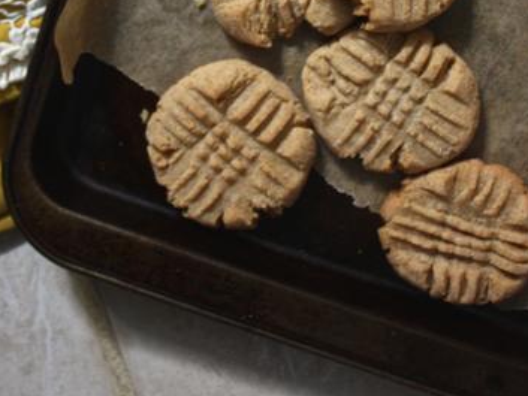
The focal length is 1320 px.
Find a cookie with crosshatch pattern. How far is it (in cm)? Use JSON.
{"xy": [392, 100], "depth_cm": 47.1}
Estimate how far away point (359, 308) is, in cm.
48.7
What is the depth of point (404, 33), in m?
0.474
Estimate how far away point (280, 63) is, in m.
0.483
